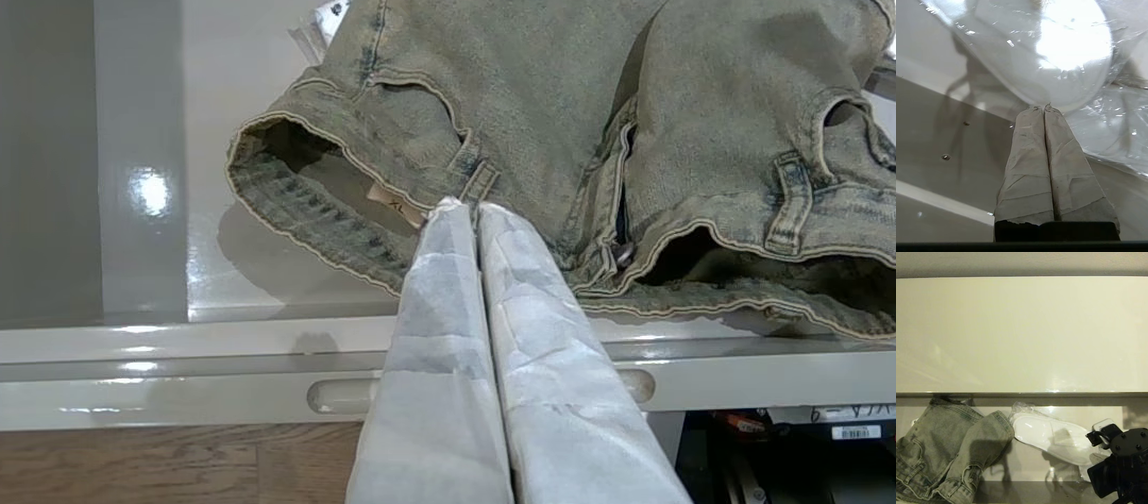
Which is nearer to the camera, would you say: the spot at pixel (568, 91) or the spot at pixel (319, 501)?
spot at pixel (568, 91)
How far is the garment at (582, 63) beyond the spot at pixel (780, 4) as seen from the camera in centimeters? Number only.
5.7
In this picture, how far from the camera is the spot at pixel (365, 94) in centimeters? Number only.
38.3
Which is the far one, the spot at pixel (265, 242) or the spot at pixel (700, 177)?
spot at pixel (265, 242)
Could you estimate how far the spot at pixel (605, 103) is from the camera in centimeters? Number only.
41.7
